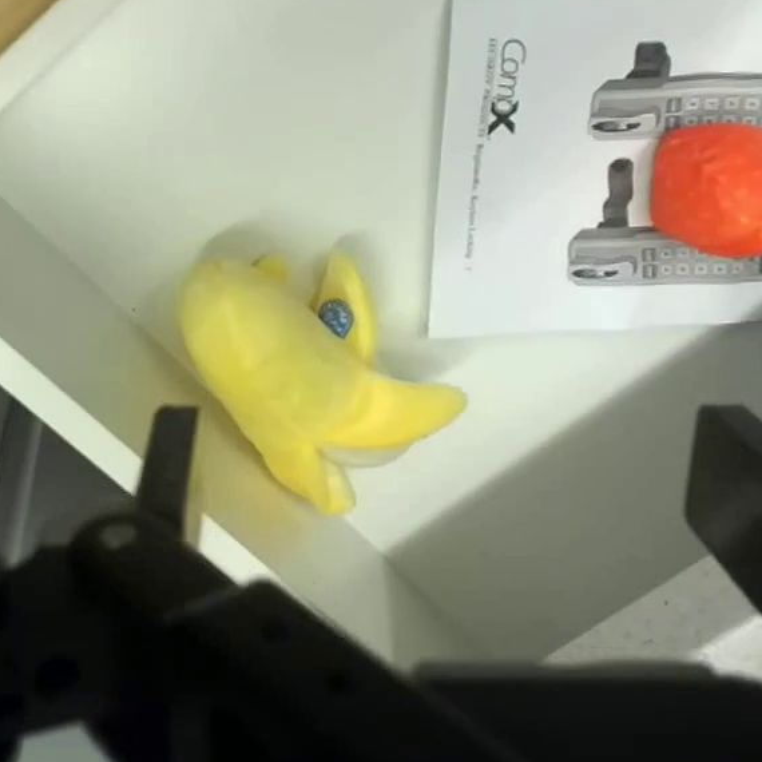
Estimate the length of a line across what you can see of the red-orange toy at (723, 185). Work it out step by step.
Actual size ≈ 5.0 cm
Opposite edges: (723, 123), (723, 257)
Size in the image = 257 - 123 = 134 px
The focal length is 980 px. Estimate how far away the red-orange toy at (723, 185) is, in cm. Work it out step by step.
Distance = focal length · actual size / size in the image = 980 · 5.0 / 134 = 36.6 cm
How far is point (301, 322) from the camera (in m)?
0.379
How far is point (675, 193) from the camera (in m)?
0.374
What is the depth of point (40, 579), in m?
0.116
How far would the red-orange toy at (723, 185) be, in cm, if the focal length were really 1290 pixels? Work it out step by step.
Distance = focal length · actual size / size in the image = 1290 · 5.0 / 134 = 48.1 cm
